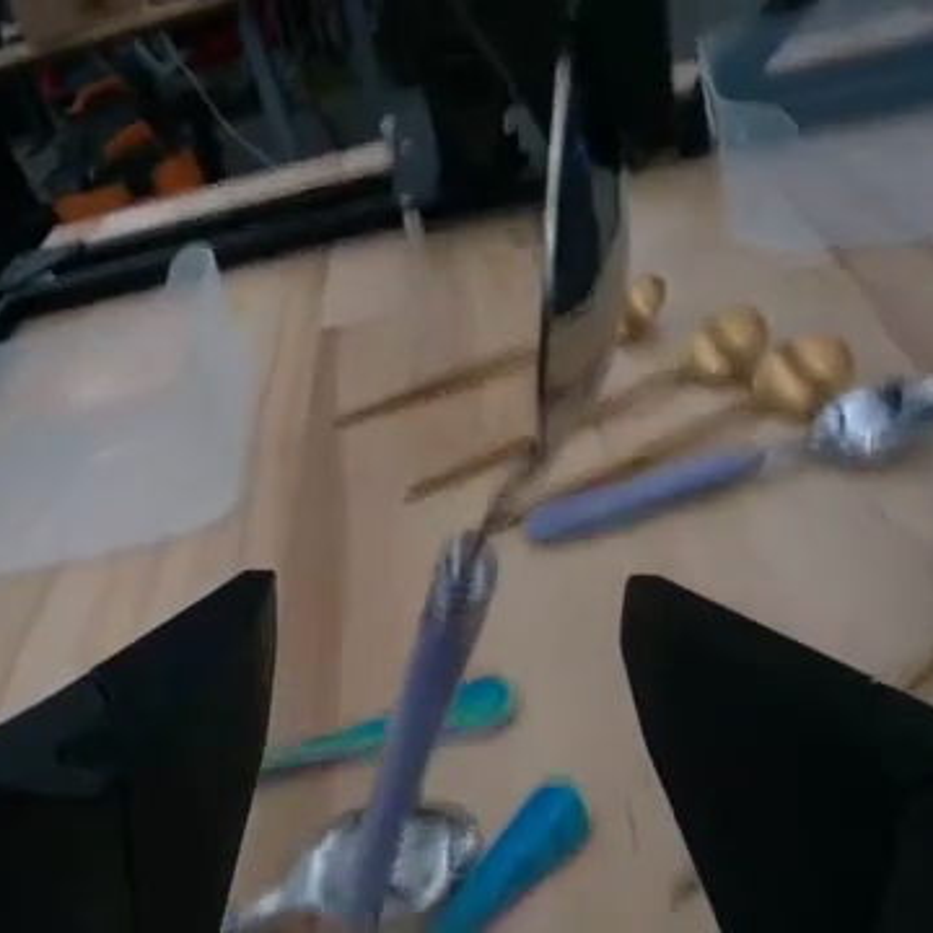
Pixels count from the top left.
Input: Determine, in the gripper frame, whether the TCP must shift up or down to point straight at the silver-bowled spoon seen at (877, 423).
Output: Down
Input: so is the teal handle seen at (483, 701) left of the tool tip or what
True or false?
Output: False
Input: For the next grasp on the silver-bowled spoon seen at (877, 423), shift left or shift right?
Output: Right
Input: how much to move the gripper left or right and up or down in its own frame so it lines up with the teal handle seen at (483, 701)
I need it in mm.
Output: 21 mm right / 110 mm down
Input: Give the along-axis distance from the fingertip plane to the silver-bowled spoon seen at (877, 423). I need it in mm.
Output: Around 205 mm
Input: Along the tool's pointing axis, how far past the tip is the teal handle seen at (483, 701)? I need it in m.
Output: Around 0.139 m
